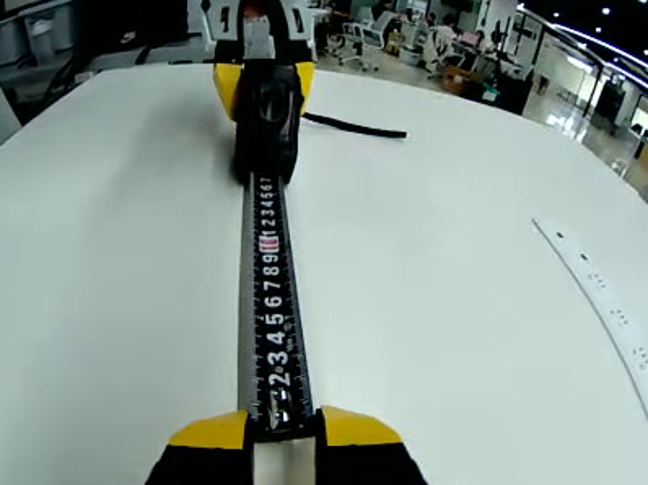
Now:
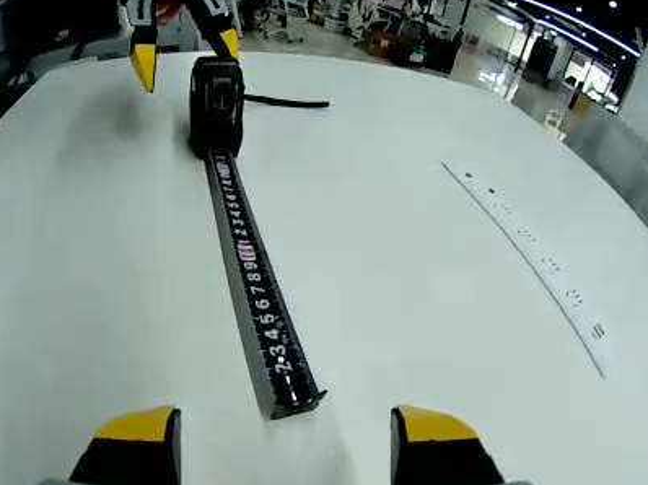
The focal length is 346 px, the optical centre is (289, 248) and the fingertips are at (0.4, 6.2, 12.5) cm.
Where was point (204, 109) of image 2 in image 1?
[252, 120]
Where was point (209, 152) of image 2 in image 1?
[251, 174]
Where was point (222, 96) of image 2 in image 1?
[269, 104]
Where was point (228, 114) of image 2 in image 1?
[279, 128]
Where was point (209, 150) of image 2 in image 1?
[251, 172]
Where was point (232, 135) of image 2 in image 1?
[283, 157]
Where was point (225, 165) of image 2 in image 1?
[270, 186]
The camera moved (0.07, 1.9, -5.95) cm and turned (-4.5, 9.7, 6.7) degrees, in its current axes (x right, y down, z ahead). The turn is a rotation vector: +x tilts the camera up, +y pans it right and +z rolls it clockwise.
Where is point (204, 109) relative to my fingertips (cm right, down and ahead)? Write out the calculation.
Match in image 1: (252, 120)
Lens distortion: too large to triangulate
Estimated depth ≈ 27.2 cm
Right of the camera ≈ -7.3 cm
Down from the camera ≈ -11.9 cm
From the fingertips = (right, down, depth) - fingertips = (-7.3, -11.9, 27.2) - (0.4, 6.2, 12.5) = (-7.7, -18.1, 14.7) cm
Between the fingers? no
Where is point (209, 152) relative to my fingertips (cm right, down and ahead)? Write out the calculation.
Match in image 1: (251, 174)
Lens distortion: too large to triangulate
Estimated depth ≈ 29.1 cm
Right of the camera ≈ -7.1 cm
Down from the camera ≈ -8.5 cm
From the fingertips = (right, down, depth) - fingertips = (-7.1, -8.5, 29.1) - (0.4, 6.2, 12.5) = (-7.5, -14.7, 16.6) cm
Between the fingers? no
